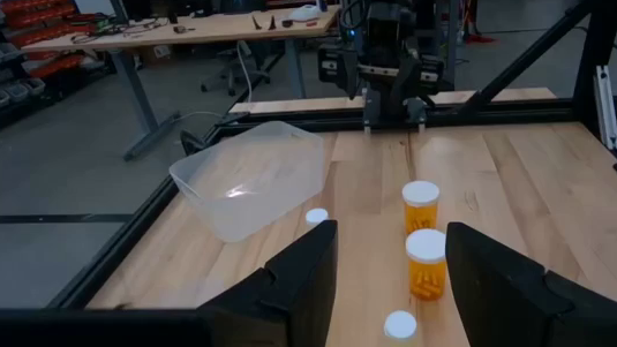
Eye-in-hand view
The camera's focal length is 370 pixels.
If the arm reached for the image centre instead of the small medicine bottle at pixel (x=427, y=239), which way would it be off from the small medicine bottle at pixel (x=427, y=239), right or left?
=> Left
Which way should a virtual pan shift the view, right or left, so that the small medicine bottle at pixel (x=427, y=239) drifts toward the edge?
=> Left
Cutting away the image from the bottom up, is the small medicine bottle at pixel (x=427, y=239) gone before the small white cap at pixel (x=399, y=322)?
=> No
